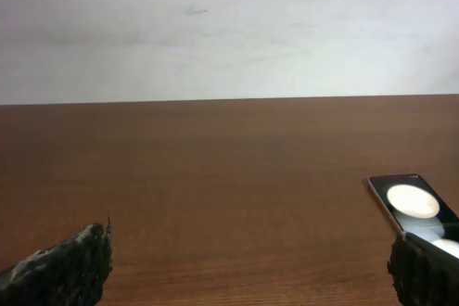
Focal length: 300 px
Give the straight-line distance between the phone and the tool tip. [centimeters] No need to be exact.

31

